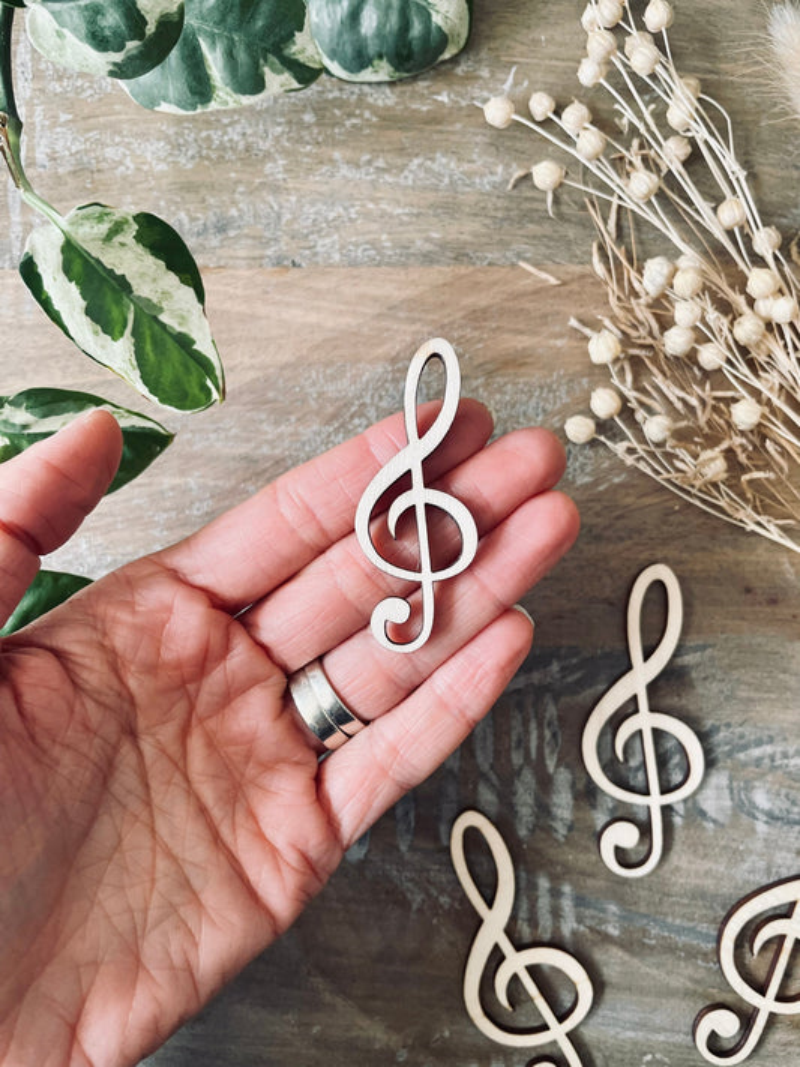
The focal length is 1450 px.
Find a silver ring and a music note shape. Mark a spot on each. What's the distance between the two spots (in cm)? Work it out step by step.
Silver ring: pixel (321, 706), depth ≈ 31.1 cm
Music note shape: pixel (643, 728), depth ≈ 33.4 cm
Offset across the image ≈ 7.3 cm
Depth offset = 33.4 - 31.1 = 2.3 cm
Total distance = √(offset across the image² + depth offset²) = √(7.3² + 2.3²) = 7.7 cm
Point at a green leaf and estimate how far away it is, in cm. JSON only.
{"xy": [128, 300], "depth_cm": 28.7}
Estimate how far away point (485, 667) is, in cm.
30.2
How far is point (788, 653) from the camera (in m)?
0.336
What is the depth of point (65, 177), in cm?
34.5
